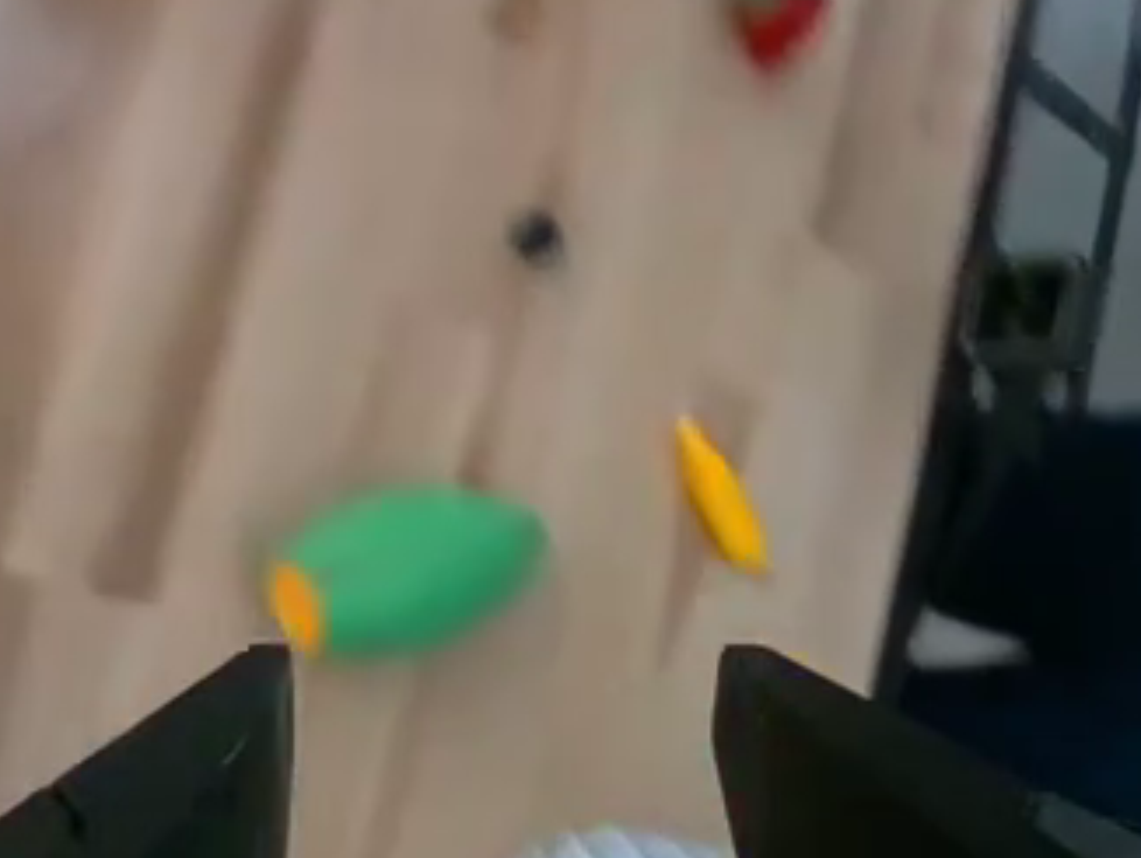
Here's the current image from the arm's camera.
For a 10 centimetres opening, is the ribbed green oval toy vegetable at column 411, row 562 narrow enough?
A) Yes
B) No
A)
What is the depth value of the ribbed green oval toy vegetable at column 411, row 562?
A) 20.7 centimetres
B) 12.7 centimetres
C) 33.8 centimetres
C)
